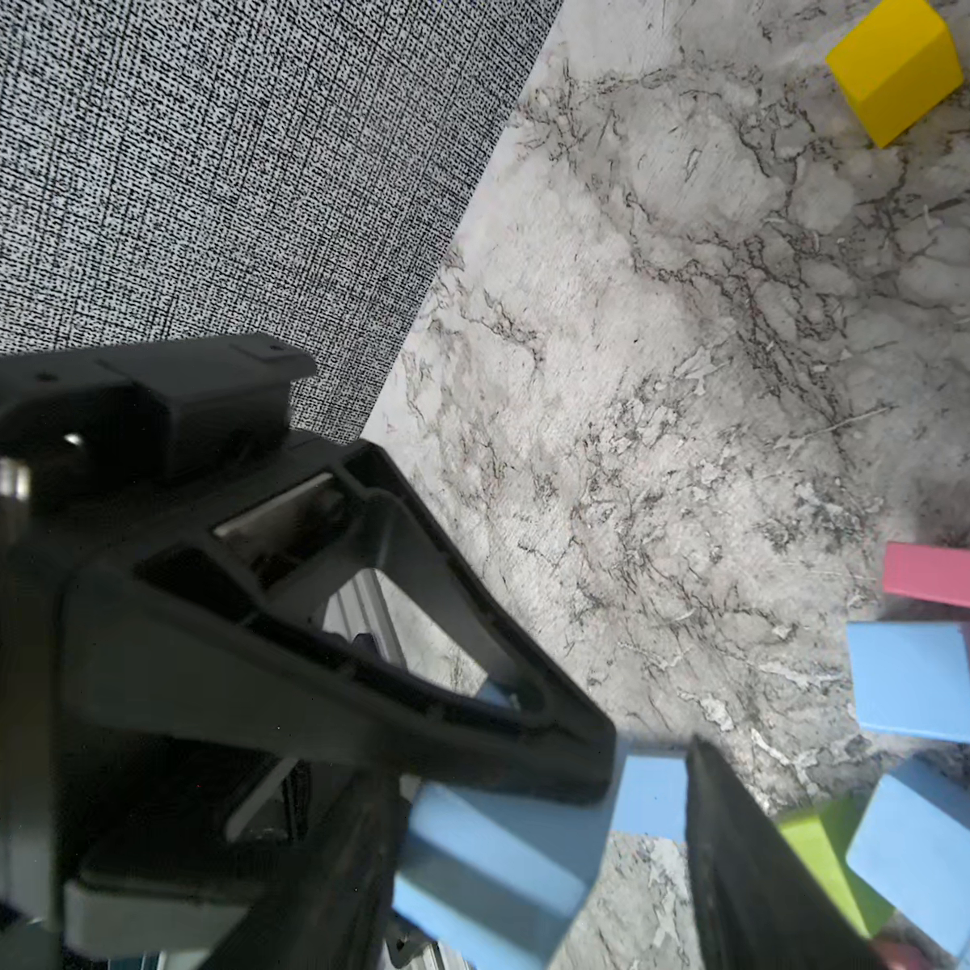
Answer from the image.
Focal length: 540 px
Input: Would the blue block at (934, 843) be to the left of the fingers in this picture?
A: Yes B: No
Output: B
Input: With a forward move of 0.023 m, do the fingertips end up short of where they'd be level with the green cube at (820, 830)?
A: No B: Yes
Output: B
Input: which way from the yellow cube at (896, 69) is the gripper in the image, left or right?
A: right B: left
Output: B
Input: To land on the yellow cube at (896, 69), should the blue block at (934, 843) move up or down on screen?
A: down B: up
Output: B
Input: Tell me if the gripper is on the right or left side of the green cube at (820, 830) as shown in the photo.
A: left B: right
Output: A
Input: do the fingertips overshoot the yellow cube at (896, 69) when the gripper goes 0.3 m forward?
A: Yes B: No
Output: A
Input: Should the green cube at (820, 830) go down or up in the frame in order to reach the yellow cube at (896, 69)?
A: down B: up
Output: B
